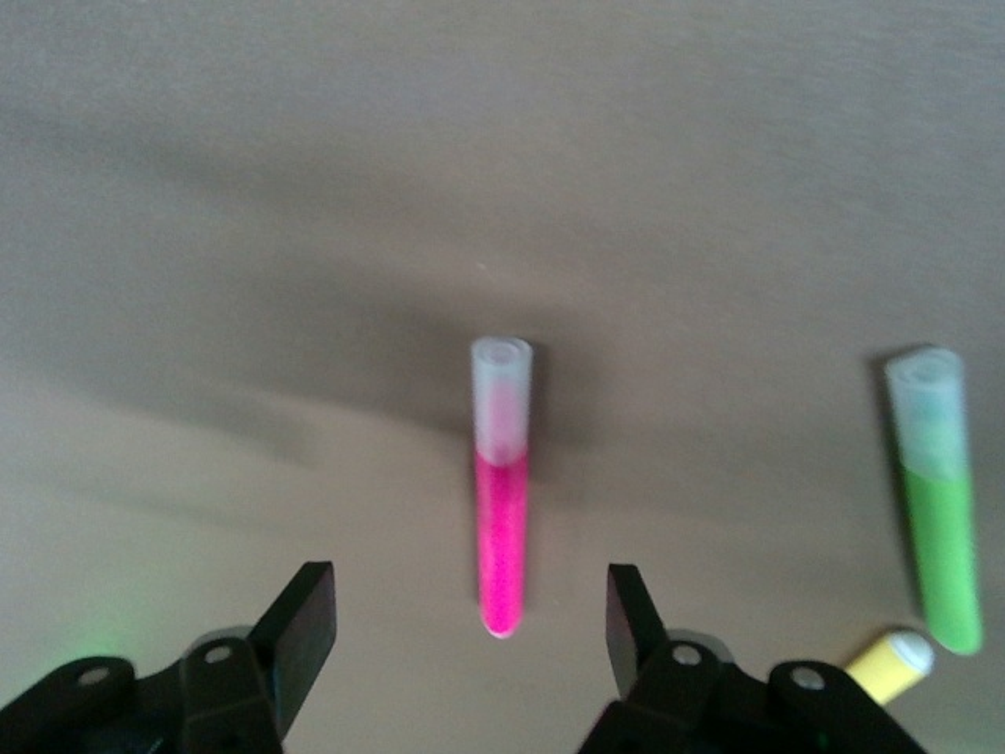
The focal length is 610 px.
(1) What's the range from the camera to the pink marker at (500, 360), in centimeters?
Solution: 16 centimeters
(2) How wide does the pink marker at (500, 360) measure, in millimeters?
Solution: 15 millimeters
